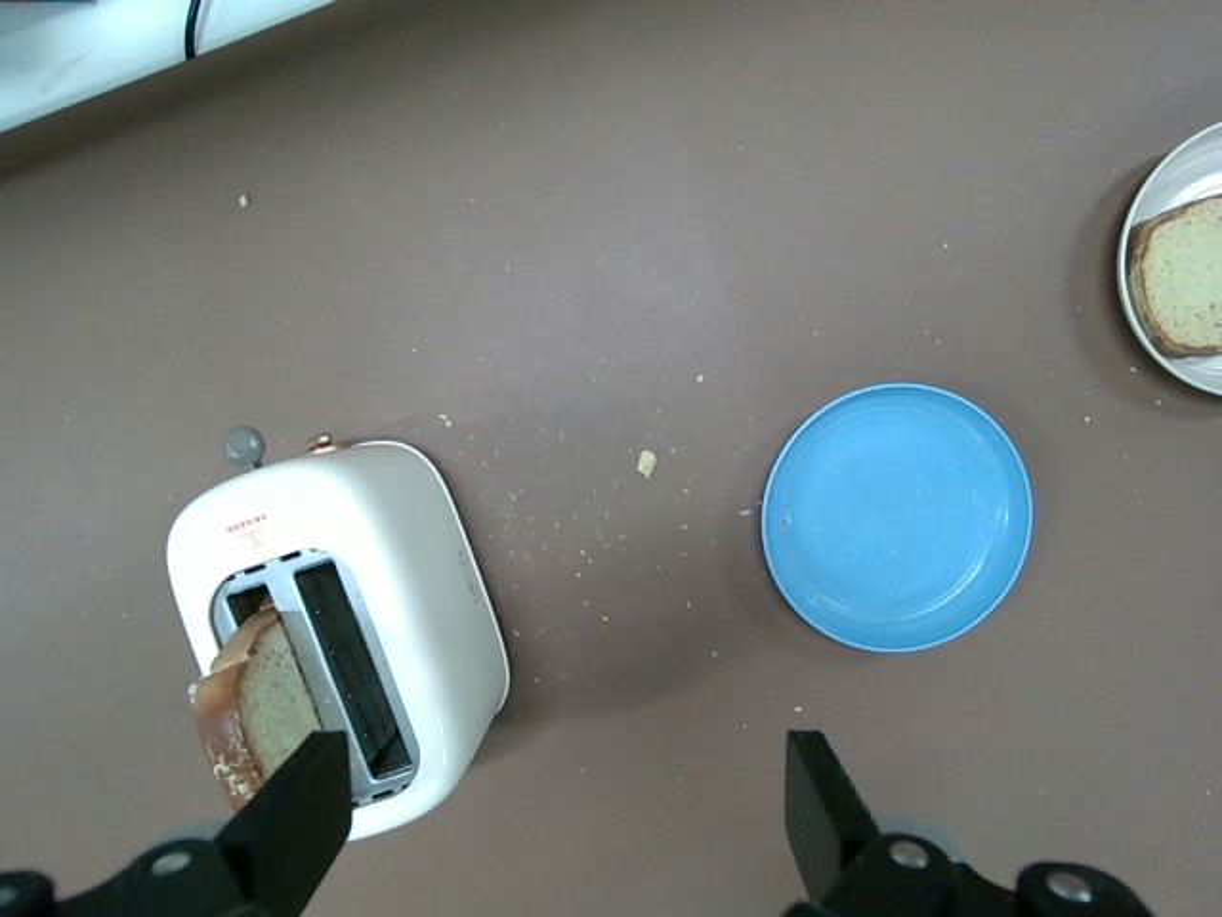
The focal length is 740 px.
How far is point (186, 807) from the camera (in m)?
0.593
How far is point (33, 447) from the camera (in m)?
0.571
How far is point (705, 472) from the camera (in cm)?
56.2
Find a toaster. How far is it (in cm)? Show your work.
Position in the image: (346, 533)
Endpoints: (284, 461), (408, 820)
Size in the image = √((408 − 284)² + (820 − 461)²) = 380 px
Real size ≈ 21.5 cm
Depth = focal length × real size / size in the image = 740 × 21.5 / 380 = 41.9 cm
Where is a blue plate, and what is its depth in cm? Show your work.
Position in the image: (898, 497)
Endpoints: (762, 517), (1032, 517)
Size in the image = 1032 − 762 = 270 px
Real size ≈ 19.7 cm
Depth = focal length × real size / size in the image = 740 × 19.7 / 270 = 54.0 cm
